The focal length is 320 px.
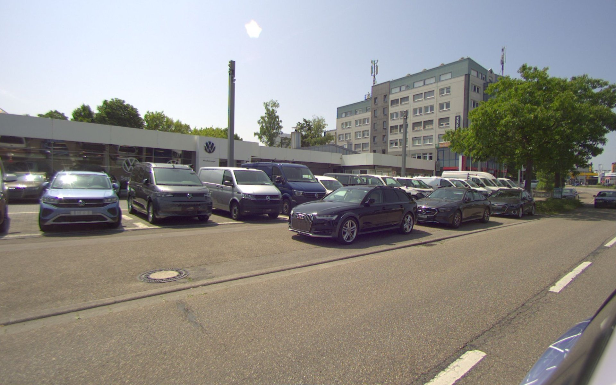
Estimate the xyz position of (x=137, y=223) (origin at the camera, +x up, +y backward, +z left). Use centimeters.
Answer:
(-105, -1015, 531)

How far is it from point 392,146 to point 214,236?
225 feet

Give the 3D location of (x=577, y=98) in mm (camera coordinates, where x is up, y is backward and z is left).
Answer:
(5780, -21128, -18173)

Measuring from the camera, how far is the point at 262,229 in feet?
32.1

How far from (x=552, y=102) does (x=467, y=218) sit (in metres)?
12.3

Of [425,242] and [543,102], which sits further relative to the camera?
[543,102]

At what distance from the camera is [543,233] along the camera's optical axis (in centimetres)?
1086

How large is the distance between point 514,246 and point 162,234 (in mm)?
9292

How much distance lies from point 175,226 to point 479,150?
19203mm

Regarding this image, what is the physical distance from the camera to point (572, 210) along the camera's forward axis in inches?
830

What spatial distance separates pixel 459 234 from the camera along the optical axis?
10.4 metres

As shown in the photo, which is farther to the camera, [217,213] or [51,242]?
[217,213]

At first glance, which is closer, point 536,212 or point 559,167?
point 536,212

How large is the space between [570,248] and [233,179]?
1039 cm

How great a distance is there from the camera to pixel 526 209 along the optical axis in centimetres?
1667

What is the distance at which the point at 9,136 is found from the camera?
56.5ft

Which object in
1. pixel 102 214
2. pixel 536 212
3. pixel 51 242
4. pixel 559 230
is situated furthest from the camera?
pixel 536 212

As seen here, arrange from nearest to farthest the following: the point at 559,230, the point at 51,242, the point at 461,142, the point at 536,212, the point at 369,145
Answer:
the point at 51,242 → the point at 559,230 → the point at 536,212 → the point at 461,142 → the point at 369,145

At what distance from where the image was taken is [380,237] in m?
9.25

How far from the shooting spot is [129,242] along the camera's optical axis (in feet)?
24.5

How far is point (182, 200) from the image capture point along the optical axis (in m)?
9.92

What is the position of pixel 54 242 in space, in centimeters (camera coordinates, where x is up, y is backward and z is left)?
(-115, -717, 561)

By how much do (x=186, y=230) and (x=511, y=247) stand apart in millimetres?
8793
